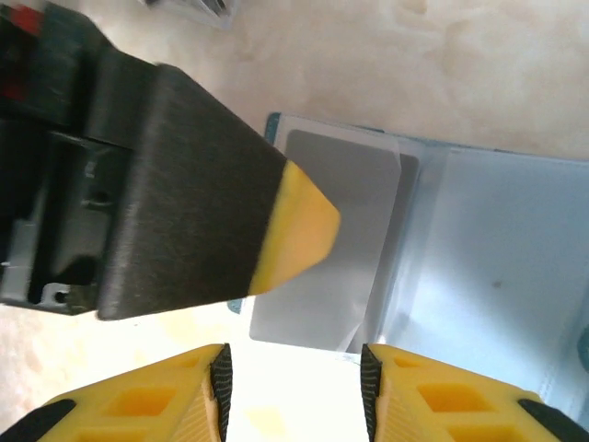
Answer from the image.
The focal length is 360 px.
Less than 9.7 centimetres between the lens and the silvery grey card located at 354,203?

No

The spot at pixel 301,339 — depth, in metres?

0.170 metres

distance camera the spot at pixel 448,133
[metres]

0.147 metres

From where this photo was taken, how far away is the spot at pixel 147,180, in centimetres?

7.8 centimetres

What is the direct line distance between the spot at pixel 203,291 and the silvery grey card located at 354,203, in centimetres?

8.7 centimetres

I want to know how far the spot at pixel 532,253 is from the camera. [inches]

5.0 inches

